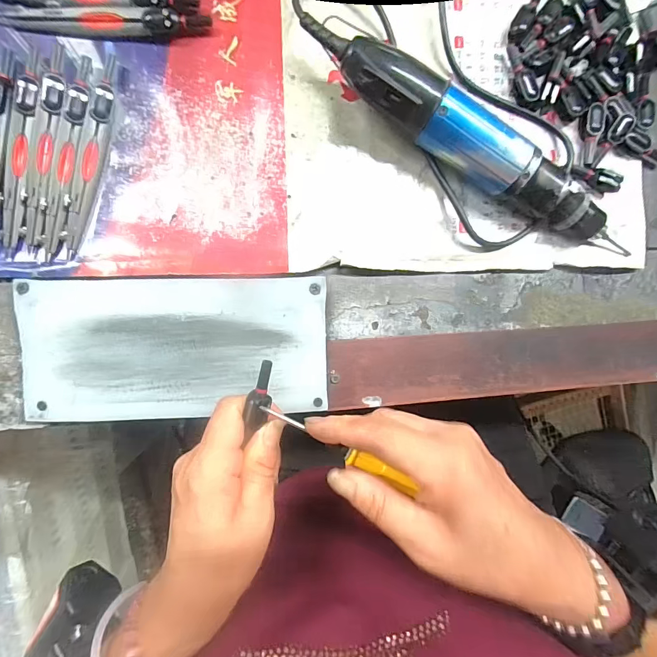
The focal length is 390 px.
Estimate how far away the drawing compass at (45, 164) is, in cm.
24.9
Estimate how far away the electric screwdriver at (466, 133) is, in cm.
26.8
